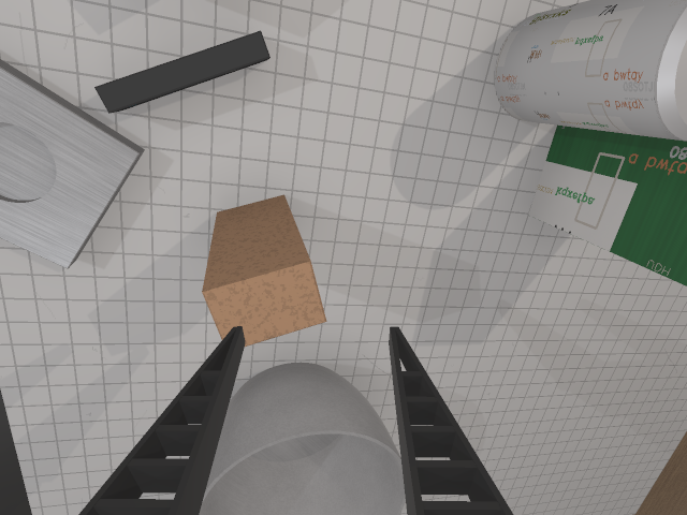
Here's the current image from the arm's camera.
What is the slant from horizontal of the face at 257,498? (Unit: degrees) 76
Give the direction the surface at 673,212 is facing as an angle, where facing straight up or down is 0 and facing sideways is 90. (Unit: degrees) 90
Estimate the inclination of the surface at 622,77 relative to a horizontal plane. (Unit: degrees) 90
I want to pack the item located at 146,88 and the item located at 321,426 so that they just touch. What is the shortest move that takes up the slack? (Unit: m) 0.19
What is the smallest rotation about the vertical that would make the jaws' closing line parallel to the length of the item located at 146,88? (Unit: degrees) 18
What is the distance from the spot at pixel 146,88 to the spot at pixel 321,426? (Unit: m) 0.21
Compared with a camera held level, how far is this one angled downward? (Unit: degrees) 63
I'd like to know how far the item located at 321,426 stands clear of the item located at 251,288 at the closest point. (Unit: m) 0.08
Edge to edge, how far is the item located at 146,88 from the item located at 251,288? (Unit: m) 0.07
